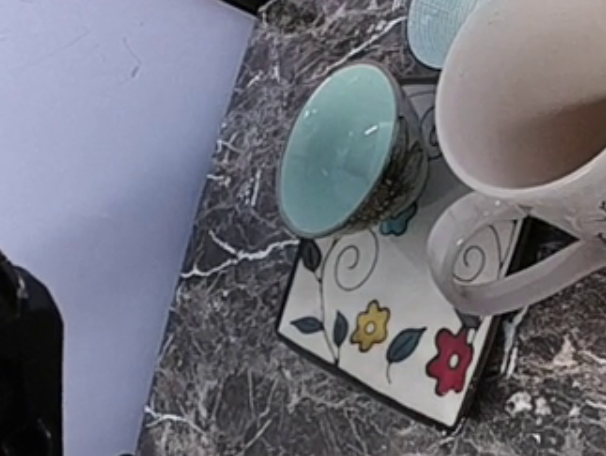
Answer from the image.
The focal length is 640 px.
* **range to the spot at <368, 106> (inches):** 16.7
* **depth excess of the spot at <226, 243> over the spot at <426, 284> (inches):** 10.7
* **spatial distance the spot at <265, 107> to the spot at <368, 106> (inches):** 10.7
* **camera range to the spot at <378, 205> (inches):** 14.6
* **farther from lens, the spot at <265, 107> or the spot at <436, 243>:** spot at <265, 107>
